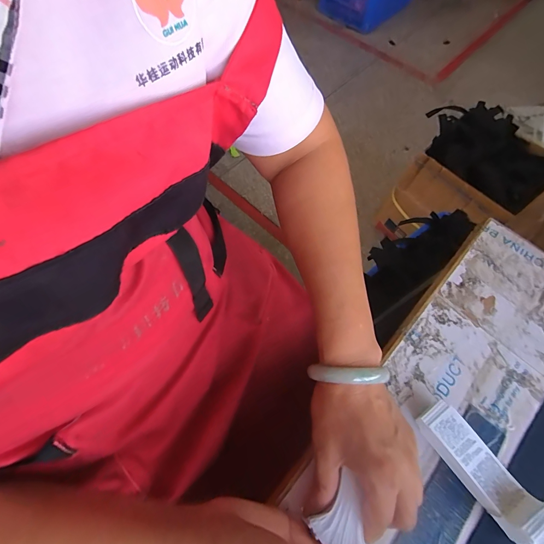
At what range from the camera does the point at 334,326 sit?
271mm

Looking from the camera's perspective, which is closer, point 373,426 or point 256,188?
point 373,426

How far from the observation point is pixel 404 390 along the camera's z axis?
33.8 centimetres

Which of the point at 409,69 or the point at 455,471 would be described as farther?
the point at 409,69

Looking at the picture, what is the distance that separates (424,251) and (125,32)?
892mm

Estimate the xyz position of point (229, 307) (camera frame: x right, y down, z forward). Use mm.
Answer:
(-52, 42, 374)

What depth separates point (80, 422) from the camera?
24.4 cm

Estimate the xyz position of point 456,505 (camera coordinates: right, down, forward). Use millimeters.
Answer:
(163, 208, 298)

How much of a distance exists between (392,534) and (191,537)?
180 millimetres

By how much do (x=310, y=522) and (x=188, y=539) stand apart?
9.7cm

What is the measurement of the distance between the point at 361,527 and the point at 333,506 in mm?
25

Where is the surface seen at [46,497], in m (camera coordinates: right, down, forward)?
(-0.170, 0.168, 0.232)

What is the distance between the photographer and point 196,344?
0.32 metres

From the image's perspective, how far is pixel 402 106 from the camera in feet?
5.43

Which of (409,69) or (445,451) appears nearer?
(445,451)

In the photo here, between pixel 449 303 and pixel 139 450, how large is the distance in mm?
379

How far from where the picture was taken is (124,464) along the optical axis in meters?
0.31

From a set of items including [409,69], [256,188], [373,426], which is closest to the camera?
[373,426]

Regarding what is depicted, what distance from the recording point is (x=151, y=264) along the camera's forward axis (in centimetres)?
24.3

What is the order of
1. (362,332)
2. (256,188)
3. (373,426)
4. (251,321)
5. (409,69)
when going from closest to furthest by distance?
1. (373,426)
2. (362,332)
3. (251,321)
4. (256,188)
5. (409,69)

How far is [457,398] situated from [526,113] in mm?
1835

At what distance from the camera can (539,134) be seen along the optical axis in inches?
60.47

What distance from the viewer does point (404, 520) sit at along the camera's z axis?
0.829 ft
